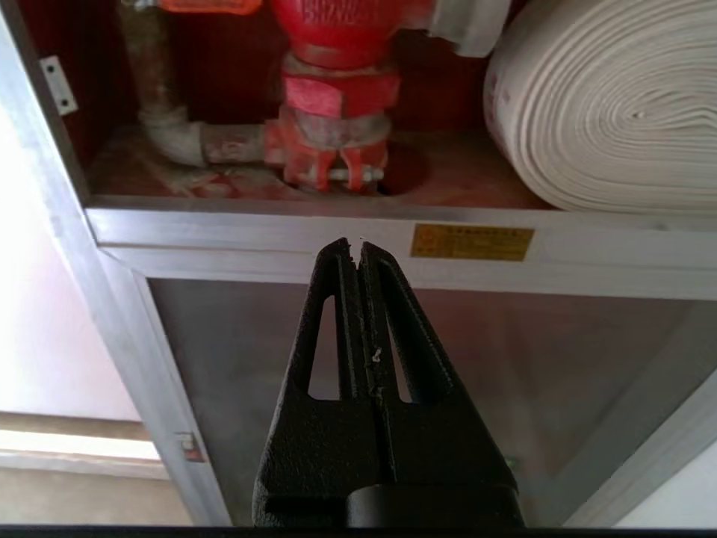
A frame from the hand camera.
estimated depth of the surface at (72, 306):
77.9 centimetres
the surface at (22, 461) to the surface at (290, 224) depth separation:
72.0 centimetres
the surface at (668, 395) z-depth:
55.9 centimetres
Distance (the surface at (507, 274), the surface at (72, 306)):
70.8 centimetres
